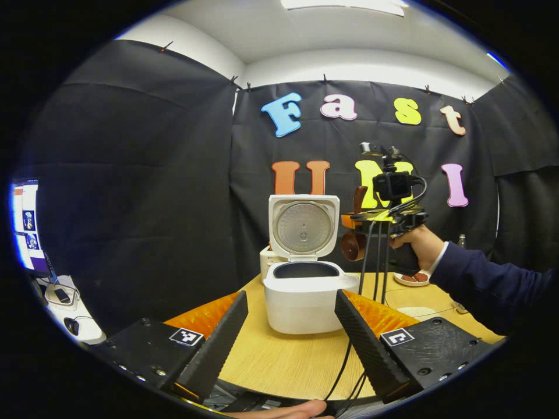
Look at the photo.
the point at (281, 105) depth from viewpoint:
108.0 centimeters.
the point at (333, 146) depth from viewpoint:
99.6 centimeters.
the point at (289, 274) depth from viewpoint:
60.2 centimeters.
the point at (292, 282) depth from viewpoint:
39.6 centimeters.
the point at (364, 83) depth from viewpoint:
91.2 centimeters.
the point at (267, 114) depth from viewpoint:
110.7 centimeters.
